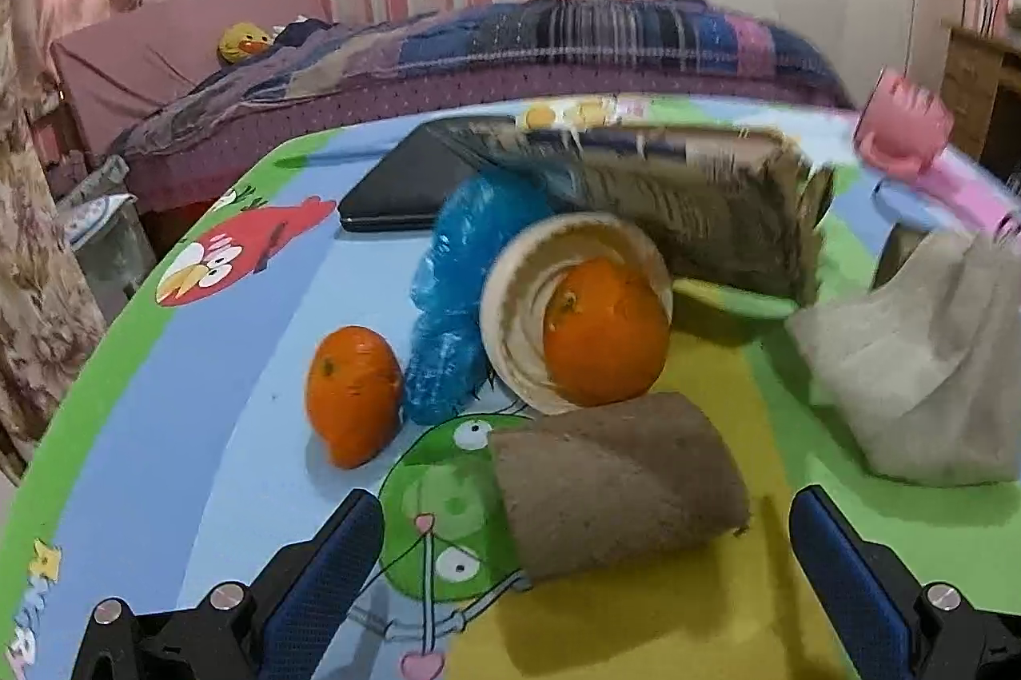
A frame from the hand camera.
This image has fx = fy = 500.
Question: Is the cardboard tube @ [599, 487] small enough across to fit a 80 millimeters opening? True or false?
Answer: True

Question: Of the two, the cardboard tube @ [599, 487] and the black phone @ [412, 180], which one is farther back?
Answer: black phone

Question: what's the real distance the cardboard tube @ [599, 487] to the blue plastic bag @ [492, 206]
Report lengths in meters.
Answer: 0.096

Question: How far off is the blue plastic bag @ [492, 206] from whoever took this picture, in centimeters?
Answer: 15.4

